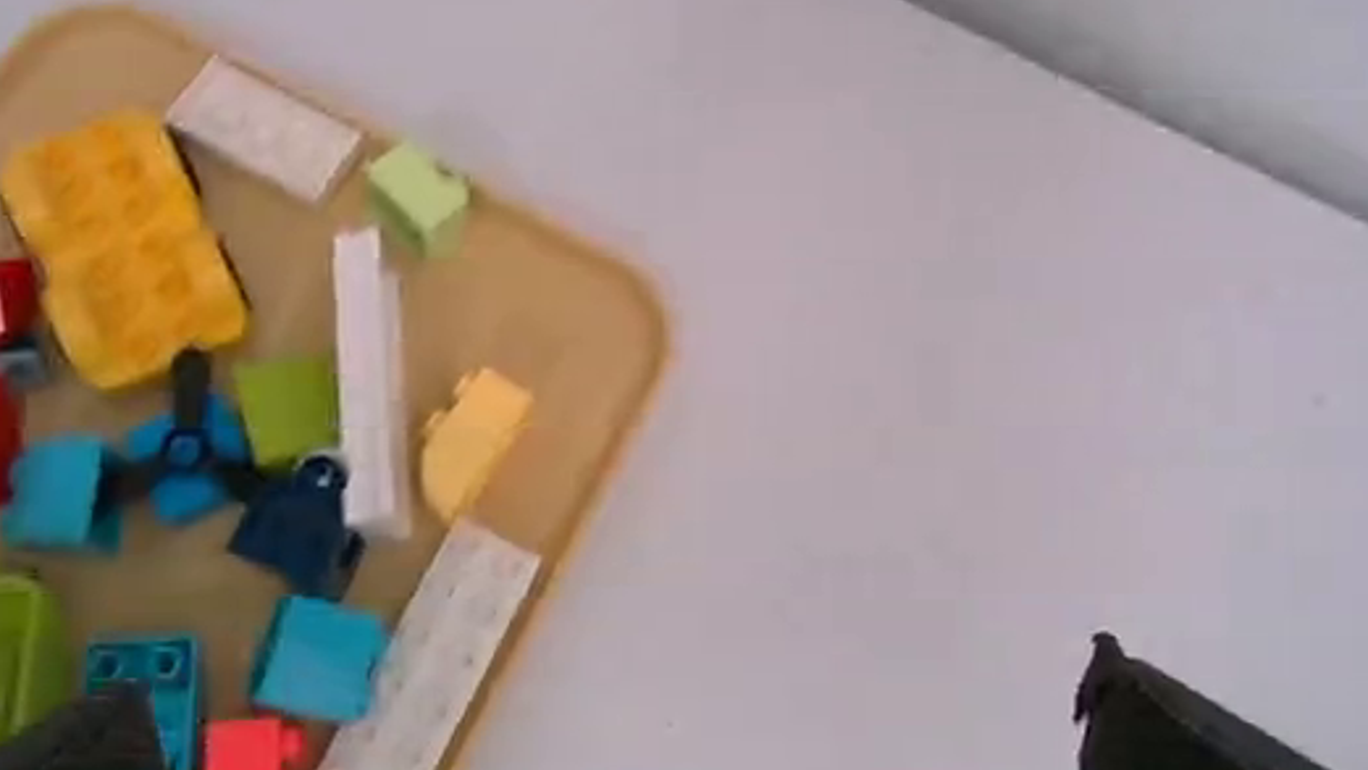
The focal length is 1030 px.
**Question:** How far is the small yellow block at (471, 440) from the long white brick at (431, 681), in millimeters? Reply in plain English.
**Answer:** The distance separating the small yellow block at (471, 440) and the long white brick at (431, 681) is roughly 76 millimeters.

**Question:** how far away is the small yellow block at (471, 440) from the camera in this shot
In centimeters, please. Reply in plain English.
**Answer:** From where the picture was taken, the small yellow block at (471, 440) is about 32.8 centimeters away.

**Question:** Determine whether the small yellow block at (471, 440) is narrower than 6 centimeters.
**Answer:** yep

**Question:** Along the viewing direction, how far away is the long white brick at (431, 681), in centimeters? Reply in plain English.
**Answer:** The camera is separated from the long white brick at (431, 681) by 32.1 centimeters.

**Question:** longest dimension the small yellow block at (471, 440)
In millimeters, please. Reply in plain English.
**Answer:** The longest visible dimension of the small yellow block at (471, 440) is 48 millimeters.

